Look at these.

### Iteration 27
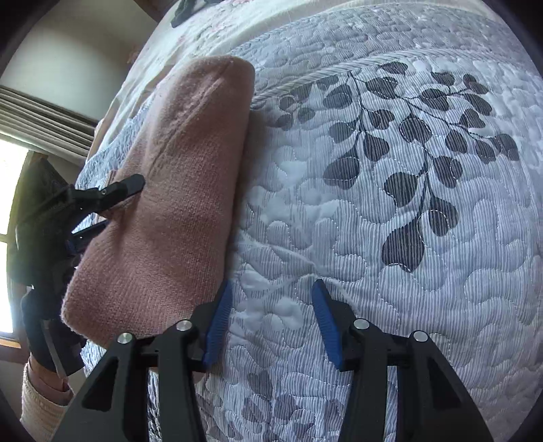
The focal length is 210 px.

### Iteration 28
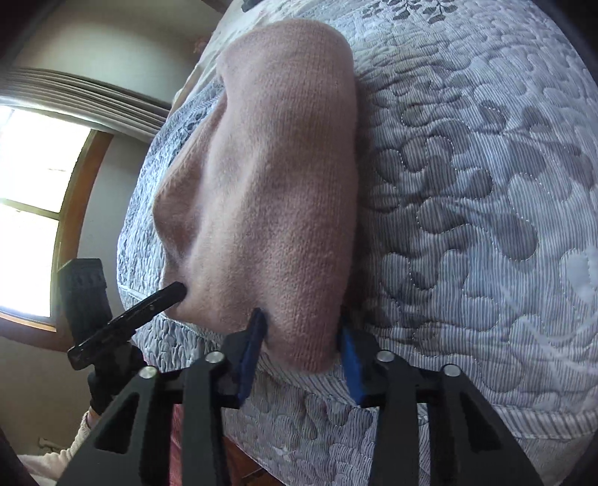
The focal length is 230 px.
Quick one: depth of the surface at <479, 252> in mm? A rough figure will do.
Around 85 mm.
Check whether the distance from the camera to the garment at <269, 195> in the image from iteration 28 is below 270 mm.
Yes
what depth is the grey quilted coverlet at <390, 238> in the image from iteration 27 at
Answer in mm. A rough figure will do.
Depth: 101 mm.
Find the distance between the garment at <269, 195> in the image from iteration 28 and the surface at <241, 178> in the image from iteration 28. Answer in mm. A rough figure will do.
My estimate is 31 mm.
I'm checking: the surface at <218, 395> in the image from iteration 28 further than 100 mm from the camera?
No
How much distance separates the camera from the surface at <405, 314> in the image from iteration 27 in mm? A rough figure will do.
84 mm, roughly.
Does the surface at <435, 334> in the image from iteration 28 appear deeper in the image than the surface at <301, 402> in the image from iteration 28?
No
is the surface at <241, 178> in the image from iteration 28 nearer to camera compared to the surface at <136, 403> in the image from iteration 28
No
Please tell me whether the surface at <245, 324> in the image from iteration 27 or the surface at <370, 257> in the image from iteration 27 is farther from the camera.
the surface at <245, 324> in the image from iteration 27
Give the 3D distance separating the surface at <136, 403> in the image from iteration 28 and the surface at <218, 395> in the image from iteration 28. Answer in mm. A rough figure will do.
32 mm or so.
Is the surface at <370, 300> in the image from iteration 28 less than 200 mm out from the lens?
Yes
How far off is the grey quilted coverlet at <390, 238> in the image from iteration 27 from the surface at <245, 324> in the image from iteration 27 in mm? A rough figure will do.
The distance is about 114 mm.
